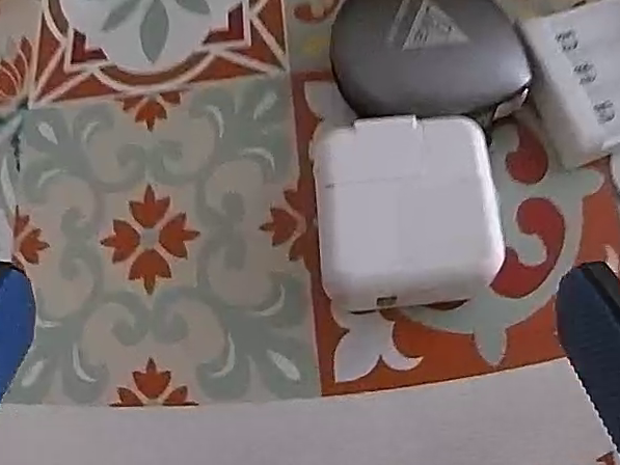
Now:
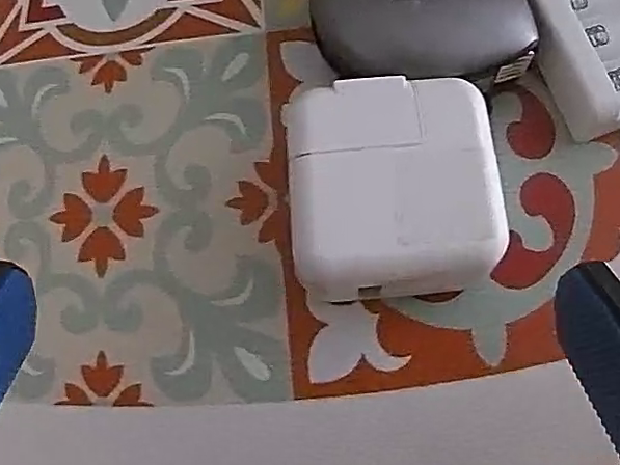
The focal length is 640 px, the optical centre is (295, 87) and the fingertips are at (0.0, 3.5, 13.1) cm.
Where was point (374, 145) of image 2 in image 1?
[388, 177]
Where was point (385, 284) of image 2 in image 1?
[400, 295]
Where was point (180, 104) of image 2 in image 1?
[215, 139]
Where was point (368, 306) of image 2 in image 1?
[385, 315]
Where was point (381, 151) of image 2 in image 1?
[394, 181]
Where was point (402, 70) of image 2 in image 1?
[412, 110]
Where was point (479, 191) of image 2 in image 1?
[478, 215]
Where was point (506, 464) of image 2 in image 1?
[509, 451]
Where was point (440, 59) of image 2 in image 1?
[445, 100]
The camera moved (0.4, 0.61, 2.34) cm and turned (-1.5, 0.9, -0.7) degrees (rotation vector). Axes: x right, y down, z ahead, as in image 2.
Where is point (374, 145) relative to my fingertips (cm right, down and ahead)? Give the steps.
In image 1: (388, 177)
Lens distortion: small
With the camera's turn undone = (388, 177) rotated by (1.5, -0.9, 0.7) degrees = (376, 161)
Shift in y = 161 - 145 = 16 px
Pixels from centre = 161 - 87 = 74 px
Depth = (focal length × move down - pixels from centre × move ahead) / shift = (640 × 0.61 - 74 × 2.34) / 16 = (390.4 - 173.16) / 16 = 217.24 / 16 = 13.6 cm
Right of the camera = (x - centre x) × depth / focal length = (374 - 295) × 13.6 / 640 = 1.7 cm
Down from the camera = (y - centre y) × depth / focal length = (145 - 87) × 13.6 / 640 = 1.2 cm
Offset = (right, down, depth) - fingertips = (1.7, 1.2, 13.6) - (0.0, 3.5, 13.1) = (1.7, -2.3, 0.5) cm
Would closing now pinch that exact spot? no
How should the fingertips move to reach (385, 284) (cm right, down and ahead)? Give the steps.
In image 1: (400, 295)
Lens distortion: small
With the camera's turn undone = (400, 295) rotated by (1.5, -0.9, 0.7) degrees = (386, 277)
Shift in y = 277 - 284 = -7 px, too small to triangulate
Depth ≈ 12.7 cm
Right of the camera ≈ 1.9 cm
Down from the camera ≈ 4.1 cm
Offset = (right, down, depth) - fingertips = (1.9, 4.1, 12.7) - (0.0, 3.5, 13.1) = (1.9, 0.6, -0.4) cm
Would closing now pinch that exact spot? yes
